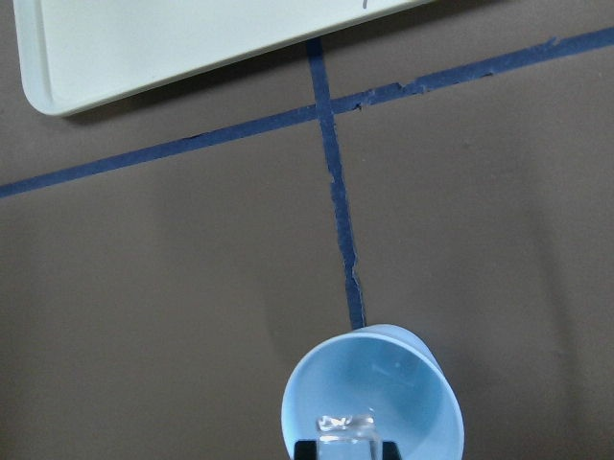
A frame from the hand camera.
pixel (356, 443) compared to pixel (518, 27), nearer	pixel (356, 443)
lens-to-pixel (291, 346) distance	0.283 metres
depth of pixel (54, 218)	0.340 metres
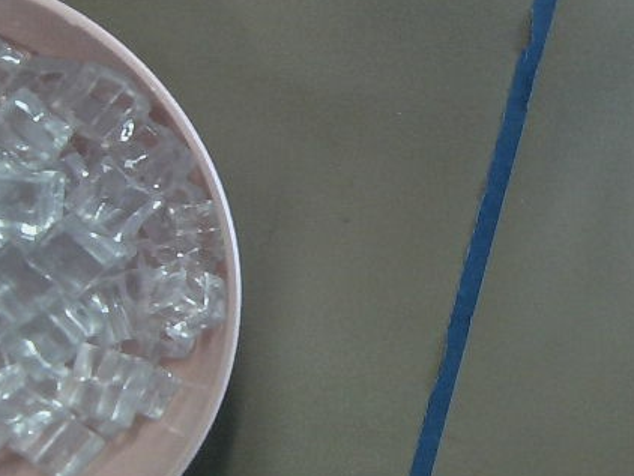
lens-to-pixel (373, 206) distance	0.312 metres
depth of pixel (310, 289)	0.318 metres
